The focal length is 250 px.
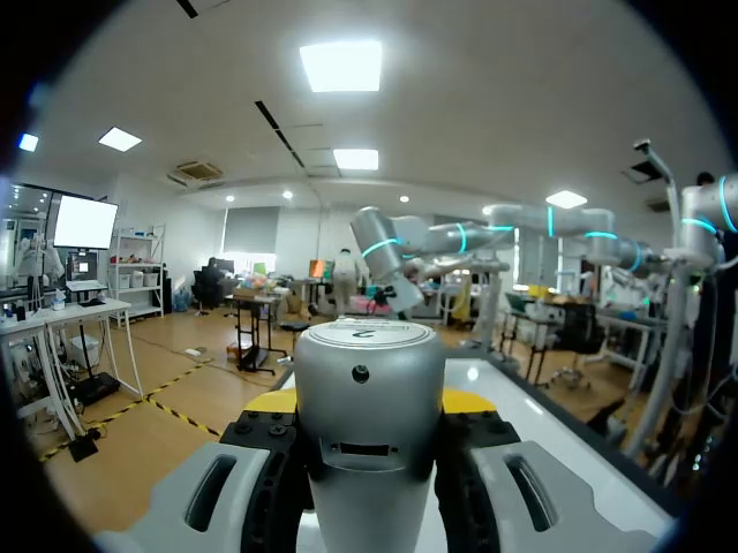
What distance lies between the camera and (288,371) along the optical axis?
605 mm

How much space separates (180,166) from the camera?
8.578ft

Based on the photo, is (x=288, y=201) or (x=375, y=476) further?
(x=288, y=201)

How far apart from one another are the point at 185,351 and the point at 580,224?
11.285ft

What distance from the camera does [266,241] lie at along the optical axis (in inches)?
189.09

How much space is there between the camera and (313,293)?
4.838 m

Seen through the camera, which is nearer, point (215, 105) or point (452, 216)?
point (215, 105)

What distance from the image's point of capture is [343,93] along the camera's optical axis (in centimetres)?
170.6

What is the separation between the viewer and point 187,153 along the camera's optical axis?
91.10 inches

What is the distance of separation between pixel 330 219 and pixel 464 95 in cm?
371.7

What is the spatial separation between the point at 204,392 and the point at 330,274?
11.519 ft

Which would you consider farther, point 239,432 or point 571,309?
point 571,309

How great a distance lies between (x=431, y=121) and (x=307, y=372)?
2.735 metres

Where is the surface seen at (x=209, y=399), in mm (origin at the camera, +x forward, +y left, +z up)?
(1439, 1297, -895)

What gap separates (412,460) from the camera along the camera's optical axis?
68 millimetres

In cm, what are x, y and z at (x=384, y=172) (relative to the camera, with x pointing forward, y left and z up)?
(359.5, -15.6, 179.7)

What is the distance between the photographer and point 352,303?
6.060ft
